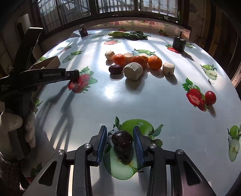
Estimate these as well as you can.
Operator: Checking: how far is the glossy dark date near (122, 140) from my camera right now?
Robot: 10.1 centimetres.
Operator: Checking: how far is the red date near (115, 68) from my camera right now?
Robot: 18.5 centimetres.
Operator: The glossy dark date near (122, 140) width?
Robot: 2.4 centimetres.
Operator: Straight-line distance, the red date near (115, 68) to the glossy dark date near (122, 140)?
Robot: 14.3 centimetres.
